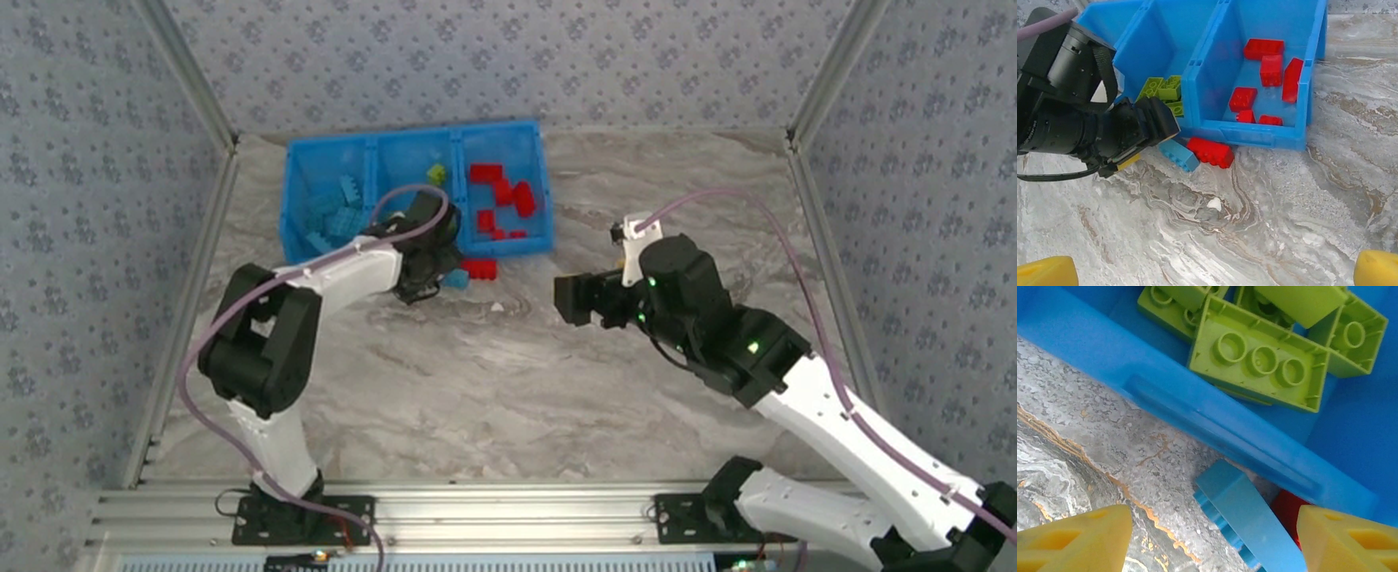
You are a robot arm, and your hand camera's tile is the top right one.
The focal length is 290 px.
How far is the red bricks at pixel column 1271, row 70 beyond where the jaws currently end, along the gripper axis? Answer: 40 centimetres
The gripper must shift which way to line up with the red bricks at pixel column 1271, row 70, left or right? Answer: Right
